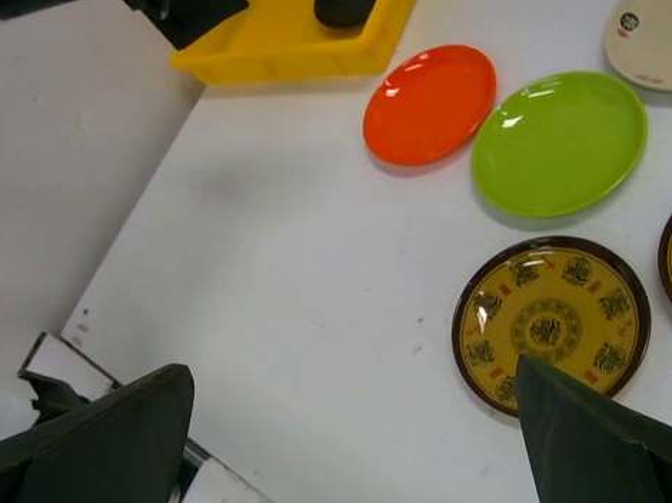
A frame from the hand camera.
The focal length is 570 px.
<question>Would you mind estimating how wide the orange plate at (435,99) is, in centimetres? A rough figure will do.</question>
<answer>15</answer>
